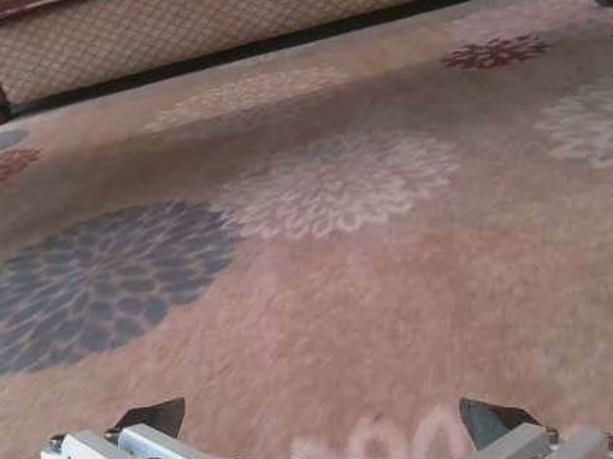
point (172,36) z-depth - 162.7 centimetres
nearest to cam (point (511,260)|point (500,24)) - point (511,260)
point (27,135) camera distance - 147.3 centimetres
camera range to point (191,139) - 110.9 centimetres
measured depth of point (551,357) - 41.9 centimetres
